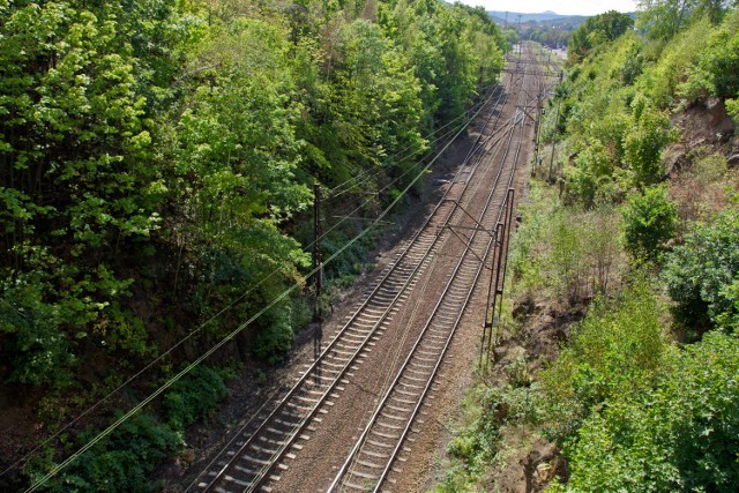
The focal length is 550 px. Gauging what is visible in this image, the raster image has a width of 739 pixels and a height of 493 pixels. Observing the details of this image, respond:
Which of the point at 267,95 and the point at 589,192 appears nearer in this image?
the point at 267,95

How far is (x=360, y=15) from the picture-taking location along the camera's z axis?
40.5 m

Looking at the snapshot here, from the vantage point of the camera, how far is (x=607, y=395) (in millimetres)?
11828

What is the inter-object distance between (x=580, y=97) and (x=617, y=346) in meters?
43.1

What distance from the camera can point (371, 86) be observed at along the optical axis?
31.0 m

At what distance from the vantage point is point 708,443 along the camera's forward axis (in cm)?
859

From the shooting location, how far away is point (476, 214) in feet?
112

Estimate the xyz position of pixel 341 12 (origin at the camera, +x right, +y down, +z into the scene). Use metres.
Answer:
(-1.70, -14.07, 32.97)

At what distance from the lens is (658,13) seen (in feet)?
135

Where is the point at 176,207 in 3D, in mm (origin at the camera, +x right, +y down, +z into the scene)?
(-6109, -1240, 17344)

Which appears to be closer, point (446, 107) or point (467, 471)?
point (467, 471)

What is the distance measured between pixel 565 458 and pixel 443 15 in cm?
5925

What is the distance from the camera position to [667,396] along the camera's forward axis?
9.53 m

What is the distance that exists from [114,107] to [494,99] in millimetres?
68646

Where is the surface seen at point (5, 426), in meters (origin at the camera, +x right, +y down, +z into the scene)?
(-8.29, 4.10, 12.49)

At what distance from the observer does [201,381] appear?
16.9 m

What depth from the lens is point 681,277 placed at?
1353cm

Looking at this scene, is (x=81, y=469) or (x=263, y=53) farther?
(x=263, y=53)

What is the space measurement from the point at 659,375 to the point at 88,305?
498 inches

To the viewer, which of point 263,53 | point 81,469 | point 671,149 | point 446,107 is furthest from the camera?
point 446,107

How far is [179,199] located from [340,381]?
26.1 ft

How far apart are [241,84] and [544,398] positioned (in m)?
12.9

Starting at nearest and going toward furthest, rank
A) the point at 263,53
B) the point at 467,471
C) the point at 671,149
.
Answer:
the point at 467,471, the point at 263,53, the point at 671,149
